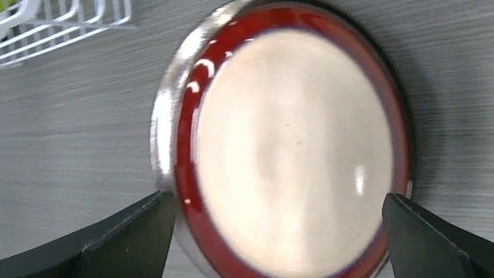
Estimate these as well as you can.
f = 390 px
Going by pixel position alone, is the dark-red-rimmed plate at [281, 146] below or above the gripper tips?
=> above
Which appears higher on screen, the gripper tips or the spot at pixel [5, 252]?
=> the gripper tips
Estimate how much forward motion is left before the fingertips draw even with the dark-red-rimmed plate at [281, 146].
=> ~9.6 cm
